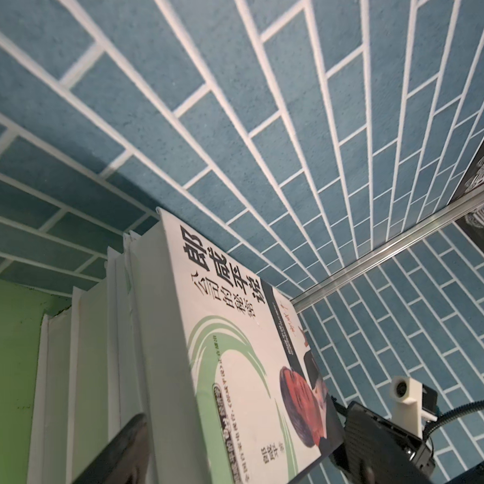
The portrait book at <230, 370> within 200 millimetres of the fingers' ends? Yes.
